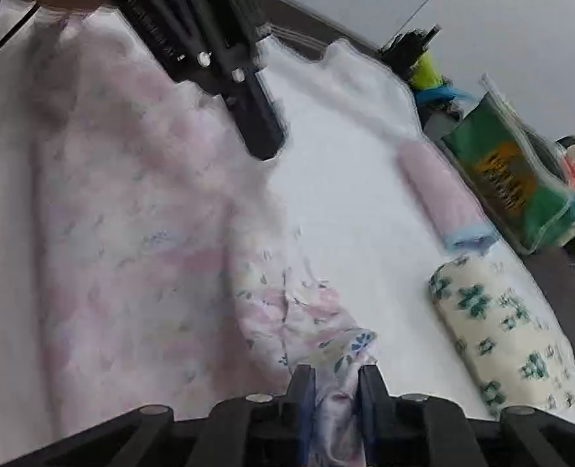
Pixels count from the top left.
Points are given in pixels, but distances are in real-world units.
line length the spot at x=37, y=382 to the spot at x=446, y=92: 89.6 cm
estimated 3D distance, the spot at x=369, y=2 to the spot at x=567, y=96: 124.1 cm
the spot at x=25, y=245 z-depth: 20.8 cm
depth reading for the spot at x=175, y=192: 21.8 cm
